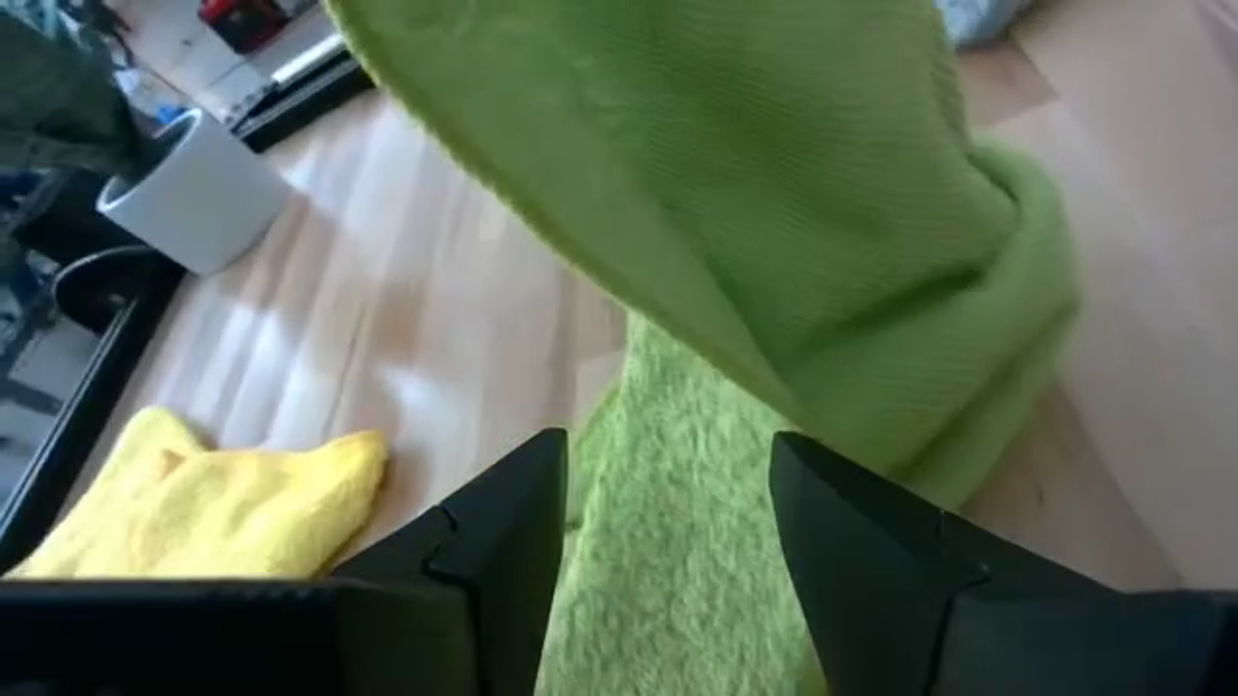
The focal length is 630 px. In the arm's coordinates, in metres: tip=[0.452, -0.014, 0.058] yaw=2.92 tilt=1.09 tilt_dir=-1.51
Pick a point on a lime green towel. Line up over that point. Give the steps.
Lime green towel: at (720, 142)
Spot straight below the gripper: (800, 584)
Gap right in the picture ~ 0.022 m, after correcting for the viewing angle (in raw pixels, the point is left of the landing spot)
Gap up in the picture ~ 0.047 m
Picture right, in the arm's axes = (cos(yaw), sin(yaw)) = (cos(2.92), sin(2.92)) = (-0.976, 0.220)
Picture up, in the arm's axes = (-sin(yaw), cos(yaw)) = (-0.220, -0.976)
Move = gap right * picture right + gap up * picture up = 0.022 * (-0.976, 0.220) + 0.047 * (-0.220, -0.976) = (-0.032, -0.041) m
New position = tip + move = (0.452, -0.014) + (-0.032, -0.041) = (0.420, -0.055) m
Length of the move = sqrt((-0.032)**2 + (-0.041)**2) = 0.052 m
Already lined up (within 0.02 m)? 0.052 >= 0.02, so no
